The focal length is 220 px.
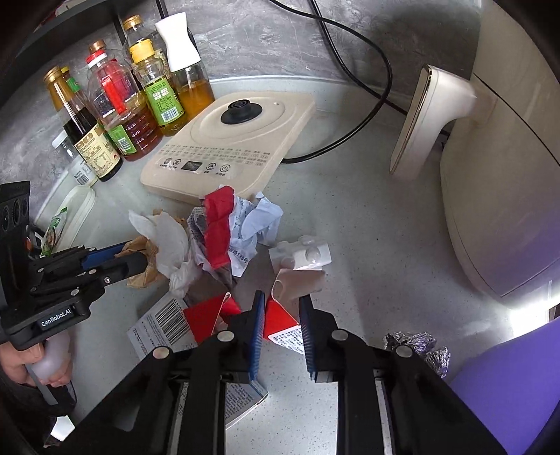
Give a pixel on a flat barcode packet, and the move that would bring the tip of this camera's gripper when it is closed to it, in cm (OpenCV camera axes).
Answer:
[165,322], offset (-8.5, 2.4, 0.4)

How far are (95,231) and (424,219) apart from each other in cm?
40.8

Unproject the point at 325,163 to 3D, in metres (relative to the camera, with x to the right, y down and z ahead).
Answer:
(0.050, -0.083, 0.220)

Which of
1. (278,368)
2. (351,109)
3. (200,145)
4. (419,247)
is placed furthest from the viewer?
(351,109)

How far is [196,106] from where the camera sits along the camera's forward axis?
0.950 feet

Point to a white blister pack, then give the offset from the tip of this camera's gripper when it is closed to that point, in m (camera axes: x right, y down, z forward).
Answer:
(303, 254), offset (0.015, -0.027, 0.018)

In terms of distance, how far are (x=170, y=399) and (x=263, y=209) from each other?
123mm

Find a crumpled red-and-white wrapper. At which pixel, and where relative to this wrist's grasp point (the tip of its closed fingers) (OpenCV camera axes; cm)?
[228, 231], offset (-3.2, -4.2, -0.4)

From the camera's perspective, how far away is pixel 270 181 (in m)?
0.22

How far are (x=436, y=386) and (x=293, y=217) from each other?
0.17 m

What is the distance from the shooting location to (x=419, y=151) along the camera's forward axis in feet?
0.44

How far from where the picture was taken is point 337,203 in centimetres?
19.3

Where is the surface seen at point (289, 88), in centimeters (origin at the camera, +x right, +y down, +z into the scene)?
(1.5, -23.2, 27.0)

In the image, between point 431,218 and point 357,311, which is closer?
point 357,311

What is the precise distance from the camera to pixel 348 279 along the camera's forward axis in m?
0.16

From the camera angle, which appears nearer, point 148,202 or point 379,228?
point 379,228

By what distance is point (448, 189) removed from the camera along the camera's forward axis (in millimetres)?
152

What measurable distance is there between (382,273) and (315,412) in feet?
0.38

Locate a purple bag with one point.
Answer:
(508, 382)

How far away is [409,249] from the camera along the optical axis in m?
0.16

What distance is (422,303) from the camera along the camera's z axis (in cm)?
13.7
